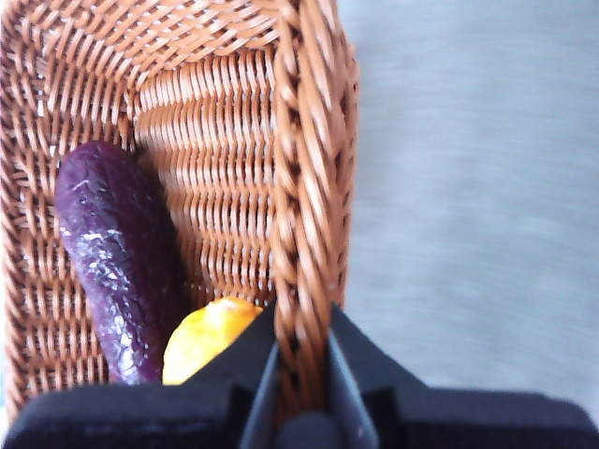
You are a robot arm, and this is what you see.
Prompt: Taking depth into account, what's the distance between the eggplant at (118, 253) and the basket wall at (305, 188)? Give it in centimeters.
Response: 12 cm.

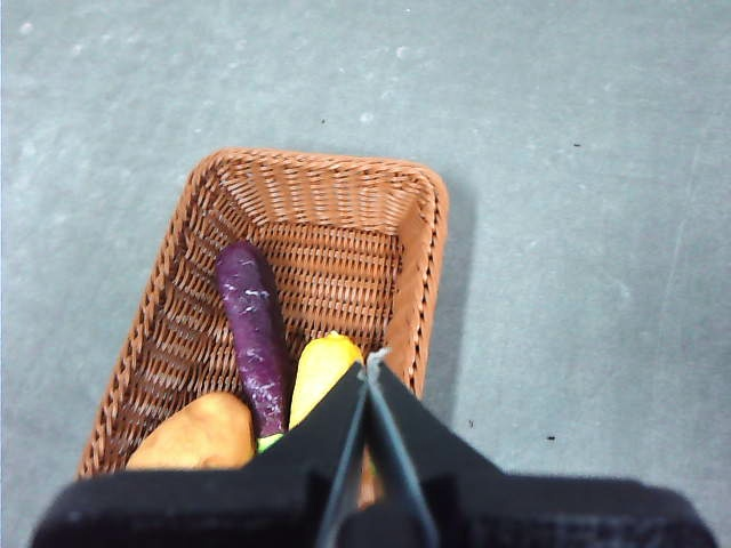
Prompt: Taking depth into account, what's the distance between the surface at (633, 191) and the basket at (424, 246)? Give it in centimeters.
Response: 19 cm.

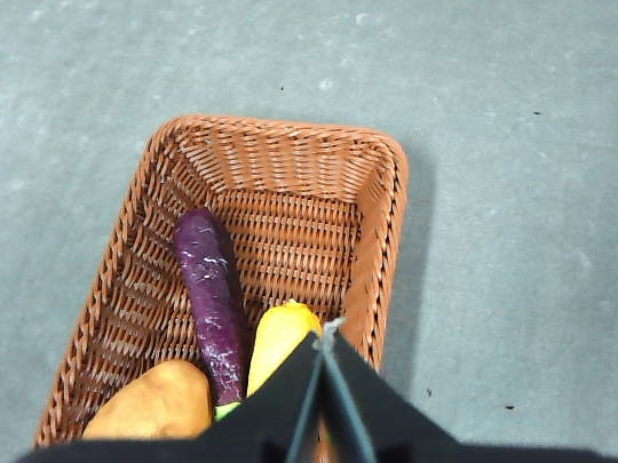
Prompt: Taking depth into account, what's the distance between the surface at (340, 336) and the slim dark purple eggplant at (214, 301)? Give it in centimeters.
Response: 23 cm.

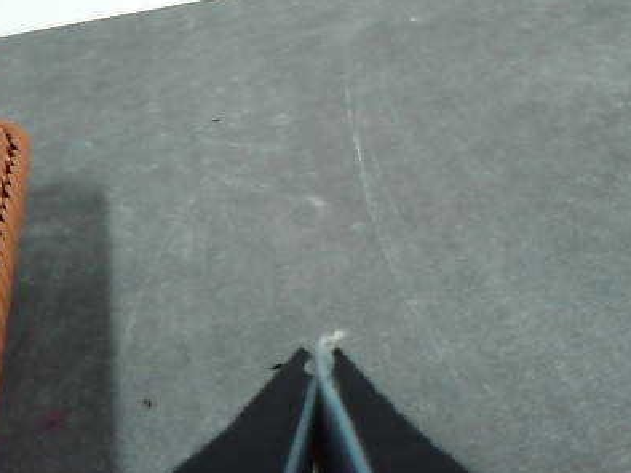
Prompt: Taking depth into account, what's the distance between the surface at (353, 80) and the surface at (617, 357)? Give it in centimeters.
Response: 30 cm.

